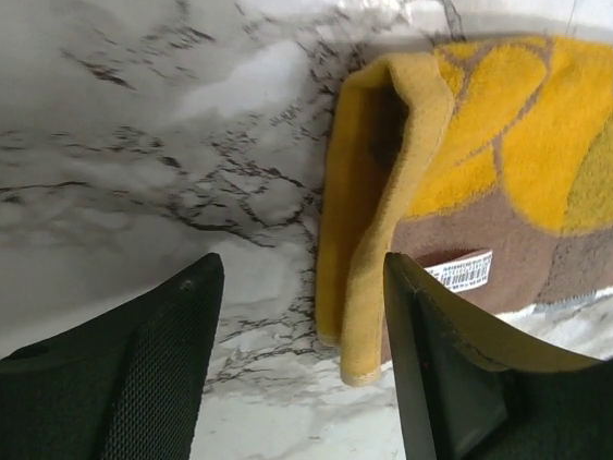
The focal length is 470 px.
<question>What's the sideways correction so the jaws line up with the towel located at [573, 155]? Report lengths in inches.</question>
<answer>4.3 in right</answer>
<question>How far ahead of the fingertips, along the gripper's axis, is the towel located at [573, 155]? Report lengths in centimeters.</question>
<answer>about 5.7 cm</answer>
